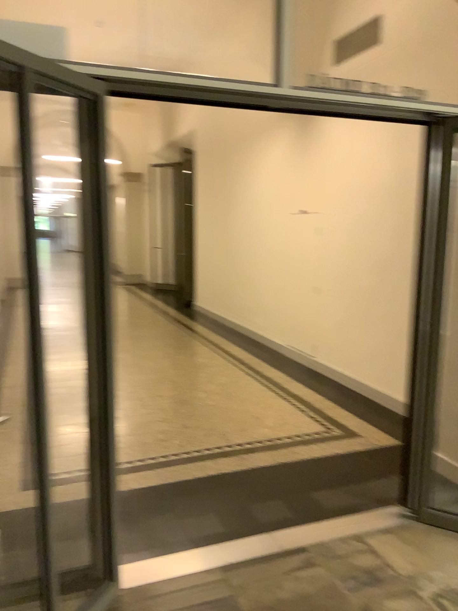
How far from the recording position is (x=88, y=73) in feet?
5.68

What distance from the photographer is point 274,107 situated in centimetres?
227

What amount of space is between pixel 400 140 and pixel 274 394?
2538 mm

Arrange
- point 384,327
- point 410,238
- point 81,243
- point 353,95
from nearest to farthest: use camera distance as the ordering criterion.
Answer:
point 81,243
point 353,95
point 410,238
point 384,327

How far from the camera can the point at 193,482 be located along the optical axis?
315cm

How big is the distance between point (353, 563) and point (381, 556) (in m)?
0.16

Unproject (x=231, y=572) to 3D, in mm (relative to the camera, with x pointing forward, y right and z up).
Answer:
(2340, 15, -1261)

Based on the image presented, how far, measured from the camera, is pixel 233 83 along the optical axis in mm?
2215

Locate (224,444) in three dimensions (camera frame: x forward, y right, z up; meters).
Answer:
(3.72, -0.03, -1.06)

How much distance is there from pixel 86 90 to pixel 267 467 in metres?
2.53

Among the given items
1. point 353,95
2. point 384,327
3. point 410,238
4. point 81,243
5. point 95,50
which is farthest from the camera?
point 384,327

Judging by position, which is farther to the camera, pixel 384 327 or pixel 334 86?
pixel 384 327

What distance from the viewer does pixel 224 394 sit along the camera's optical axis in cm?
486

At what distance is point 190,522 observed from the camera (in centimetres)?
272

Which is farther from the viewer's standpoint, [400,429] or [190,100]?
[400,429]

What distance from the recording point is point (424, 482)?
9.23 feet

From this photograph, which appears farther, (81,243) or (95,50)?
(95,50)

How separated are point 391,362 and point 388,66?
8.54 ft

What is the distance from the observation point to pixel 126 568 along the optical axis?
2322mm

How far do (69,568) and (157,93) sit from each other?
1.97 metres

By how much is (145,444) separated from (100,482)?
1631mm

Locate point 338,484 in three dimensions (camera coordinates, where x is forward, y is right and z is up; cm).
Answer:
(314, 68, -115)

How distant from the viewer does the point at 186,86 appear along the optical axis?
6.87 feet
